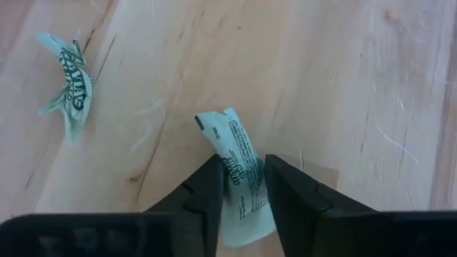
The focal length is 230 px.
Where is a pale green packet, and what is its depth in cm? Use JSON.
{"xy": [248, 220], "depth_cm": 10.1}
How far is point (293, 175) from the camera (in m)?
0.08
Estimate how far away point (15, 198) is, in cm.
10.7
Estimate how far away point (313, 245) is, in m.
0.06
